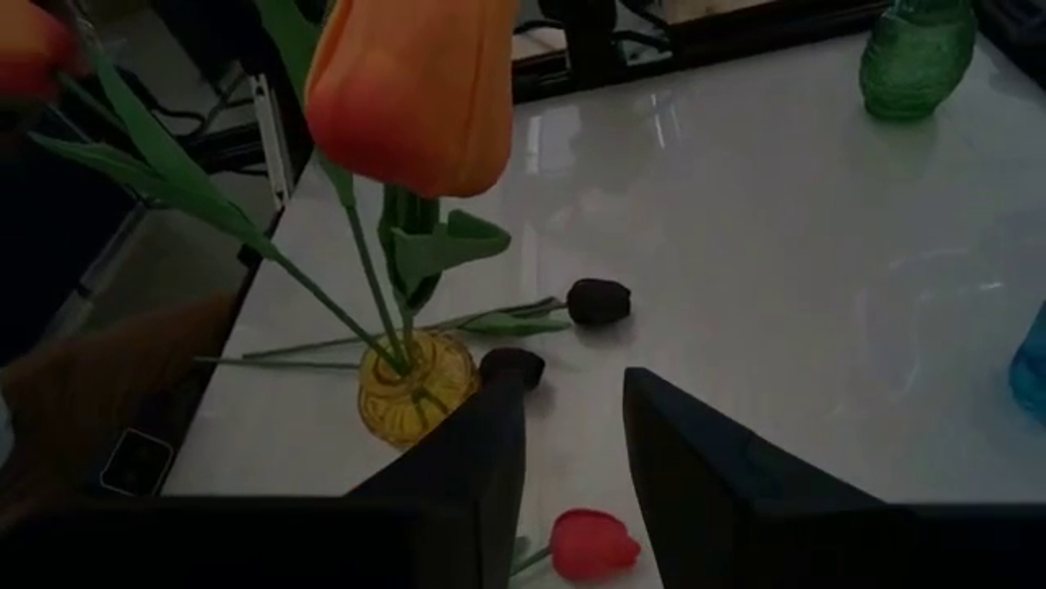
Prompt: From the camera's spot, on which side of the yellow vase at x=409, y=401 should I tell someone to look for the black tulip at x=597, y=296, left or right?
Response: right

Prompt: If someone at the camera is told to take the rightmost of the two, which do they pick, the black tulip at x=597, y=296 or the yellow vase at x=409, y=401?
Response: the black tulip

